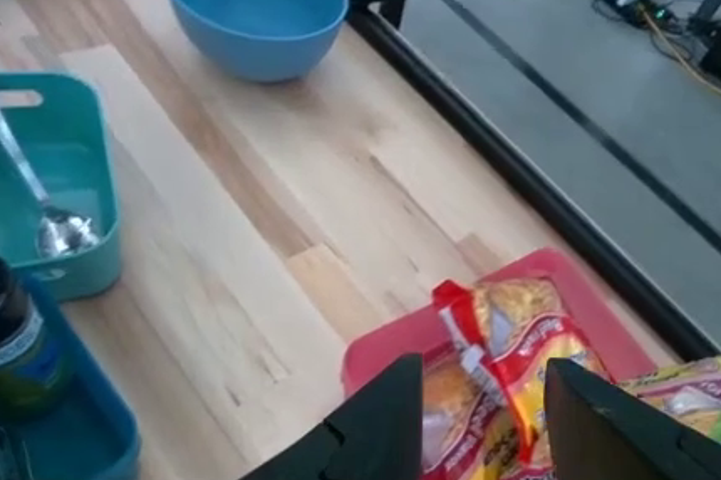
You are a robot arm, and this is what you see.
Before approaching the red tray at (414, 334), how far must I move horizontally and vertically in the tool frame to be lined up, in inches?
left by 0.9 inches and down by 3.6 inches
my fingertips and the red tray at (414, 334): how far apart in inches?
approximately 9.1 inches
